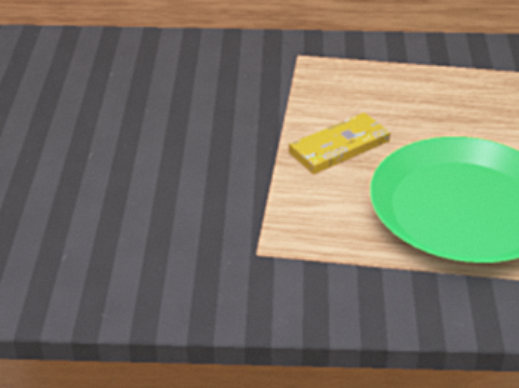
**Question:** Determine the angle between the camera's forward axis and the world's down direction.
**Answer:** Approximately 50 degrees

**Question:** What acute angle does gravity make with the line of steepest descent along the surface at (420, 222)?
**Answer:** Approximately 90 degrees

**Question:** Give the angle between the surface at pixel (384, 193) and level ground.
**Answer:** Approximately 37 degrees

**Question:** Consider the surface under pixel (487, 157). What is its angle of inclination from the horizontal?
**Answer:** Approximately 37 degrees

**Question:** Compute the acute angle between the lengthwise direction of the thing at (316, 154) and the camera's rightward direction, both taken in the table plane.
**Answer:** Approximately 34 degrees

